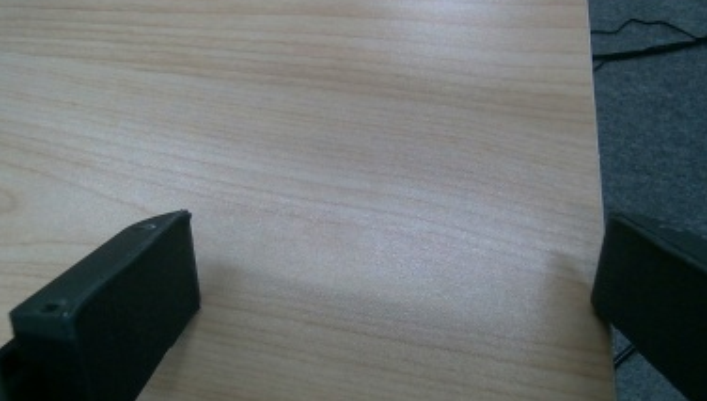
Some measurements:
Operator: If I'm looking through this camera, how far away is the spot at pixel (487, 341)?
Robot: I'd estimate 9.2 cm.
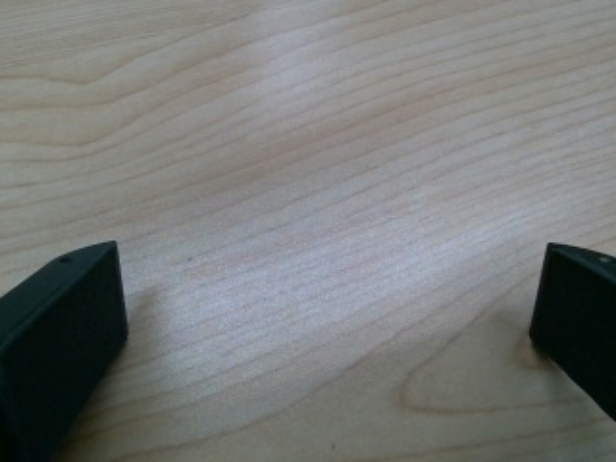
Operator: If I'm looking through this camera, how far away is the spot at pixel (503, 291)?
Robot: I'd estimate 10.2 cm.
